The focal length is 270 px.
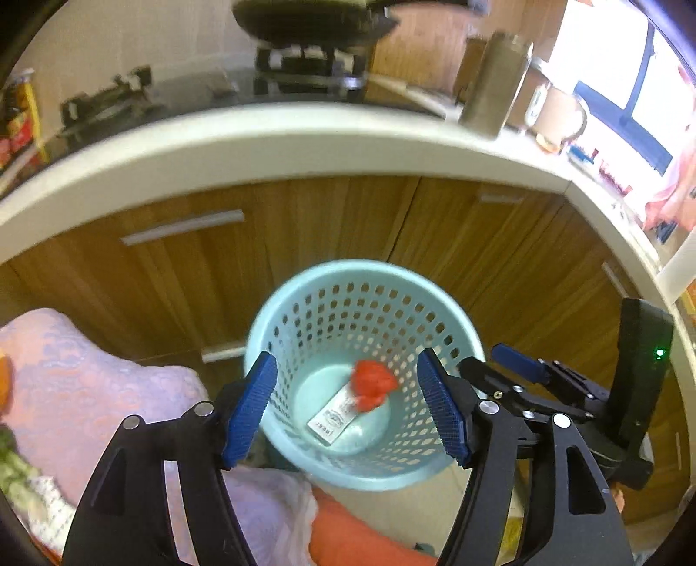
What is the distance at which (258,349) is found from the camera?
25.1 centimetres

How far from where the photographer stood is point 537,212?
1.719ft

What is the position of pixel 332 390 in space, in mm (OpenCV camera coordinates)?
(-29, 195, 487)

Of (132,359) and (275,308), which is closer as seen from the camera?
(275,308)

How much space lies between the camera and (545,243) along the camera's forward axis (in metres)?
0.557

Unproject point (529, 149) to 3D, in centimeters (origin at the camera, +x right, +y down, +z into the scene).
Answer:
(38.9, -29.7, 41.7)

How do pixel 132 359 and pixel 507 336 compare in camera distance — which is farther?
pixel 507 336

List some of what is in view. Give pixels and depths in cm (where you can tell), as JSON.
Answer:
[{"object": "crumpled red plastic bag", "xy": [373, 383], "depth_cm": 39.9}, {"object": "white carton", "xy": [332, 419], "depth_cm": 42.6}, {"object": "lilac cloth", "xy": [87, 383]}, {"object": "black pan", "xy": [304, 26]}, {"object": "pale blue perforated waste basket", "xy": [304, 314], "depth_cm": 35.0}]

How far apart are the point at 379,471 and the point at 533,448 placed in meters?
0.212

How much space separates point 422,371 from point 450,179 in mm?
325

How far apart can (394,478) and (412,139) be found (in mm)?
335

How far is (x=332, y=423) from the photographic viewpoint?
42.1 centimetres

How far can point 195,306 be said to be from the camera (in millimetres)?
359

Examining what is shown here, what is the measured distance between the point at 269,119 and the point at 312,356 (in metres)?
0.380

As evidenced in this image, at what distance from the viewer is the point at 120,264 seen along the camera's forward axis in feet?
0.781

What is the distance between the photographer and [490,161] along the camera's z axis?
1.002 ft

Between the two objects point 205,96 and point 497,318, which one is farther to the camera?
point 497,318

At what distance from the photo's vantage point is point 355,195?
31.5cm
